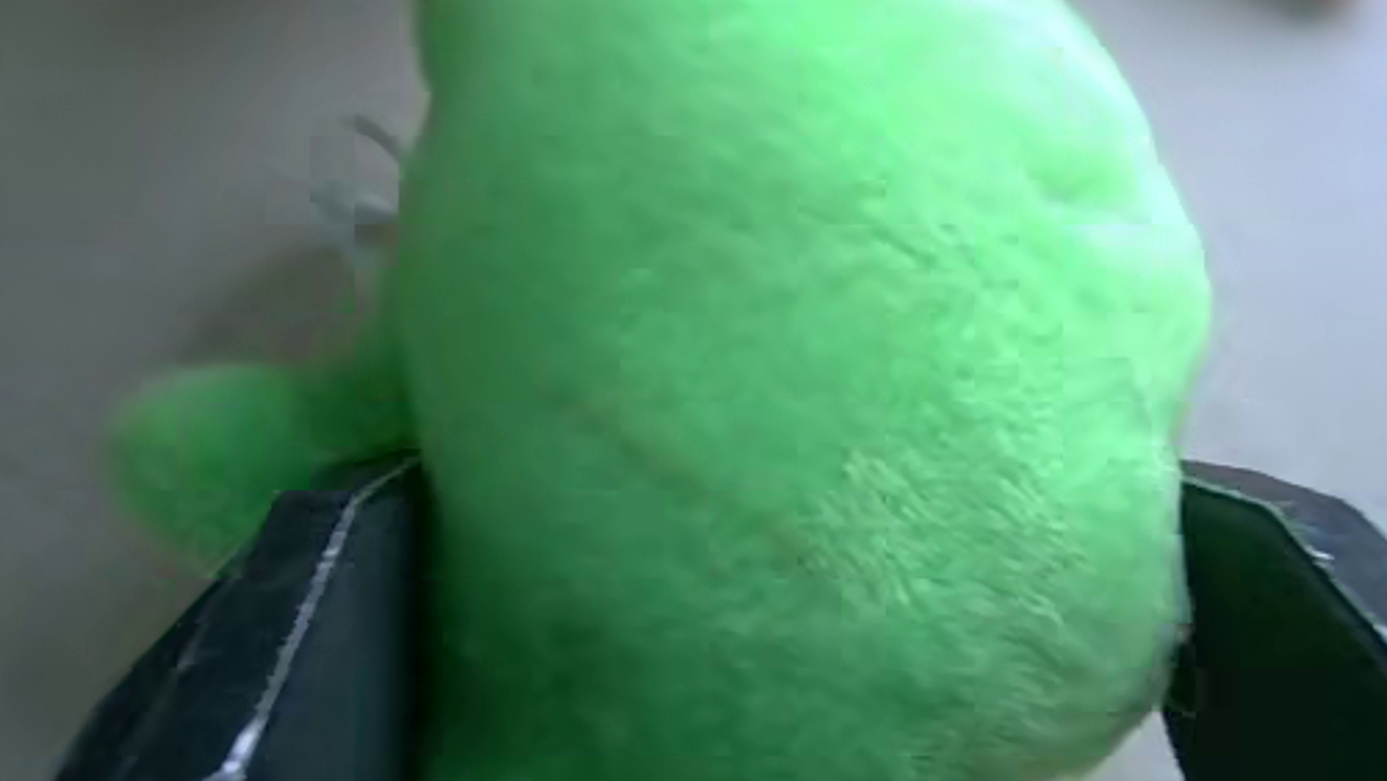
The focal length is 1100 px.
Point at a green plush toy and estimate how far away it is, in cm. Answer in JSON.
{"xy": [782, 386], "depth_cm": 7.5}
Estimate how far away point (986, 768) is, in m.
0.073
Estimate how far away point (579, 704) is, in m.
0.075
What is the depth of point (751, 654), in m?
0.071
